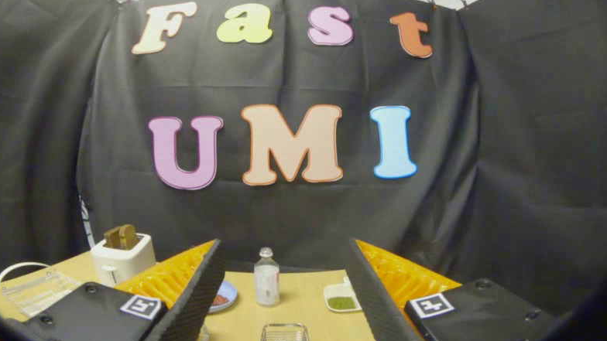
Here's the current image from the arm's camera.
Prompt: In the actual world, the spot at <153, 121> is how far from the spot at <378, 126>, in mm?
Response: I get 871 millimeters.

Prompt: I'd like the distance from the camera to the spot at <223, 50>. I need it in mm.
Response: It's roughly 875 millimeters from the lens.

Prompt: Measure the spot at <274, 25> to the spot at <223, 50>, straight line. I need it in mm.
Response: About 248 millimeters.

Prompt: Kindly provide the distance between the spot at <380, 160> and the spot at <326, 33>. I need it in mm.
Response: Just about 635 millimeters.

Prompt: please estimate depth for the spot at <153, 121>
I need it in mm.
Response: 854 millimeters or so.

